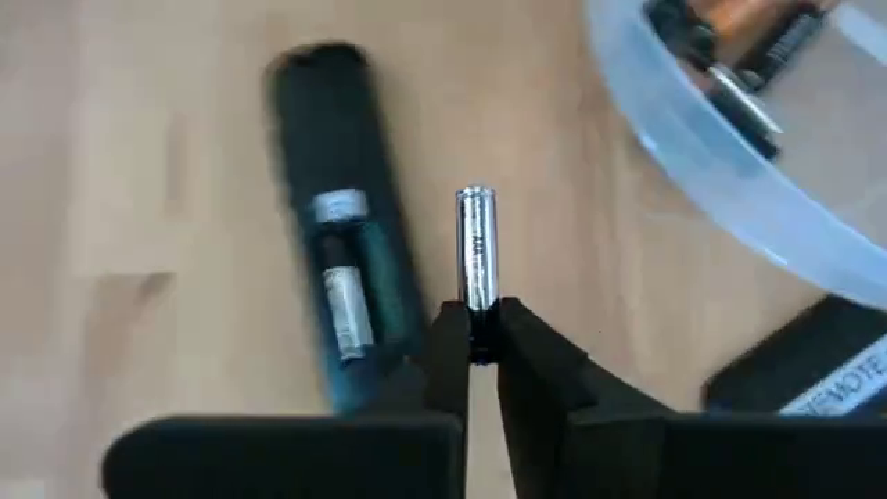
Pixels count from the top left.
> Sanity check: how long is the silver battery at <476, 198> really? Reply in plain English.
The longest side of the silver battery at <476, 198> is approximately 0.03 metres.
